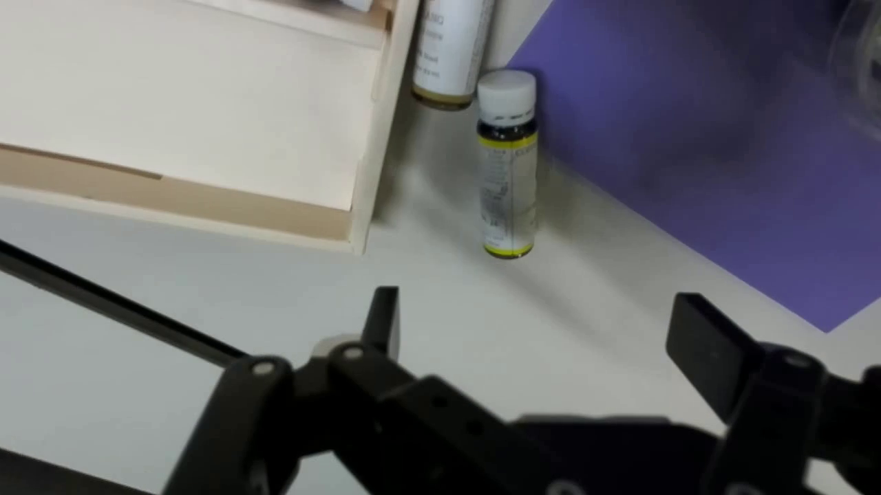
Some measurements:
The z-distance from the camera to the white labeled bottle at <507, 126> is 7.5in.
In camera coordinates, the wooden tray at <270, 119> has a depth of 8.0in.
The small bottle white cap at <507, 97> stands 0.8in high.
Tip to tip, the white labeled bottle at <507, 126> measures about 3.2in.
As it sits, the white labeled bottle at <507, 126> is 0.9in tall.
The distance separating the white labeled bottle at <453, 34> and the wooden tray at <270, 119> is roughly 3.2in.
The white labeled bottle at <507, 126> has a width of 0.9in.
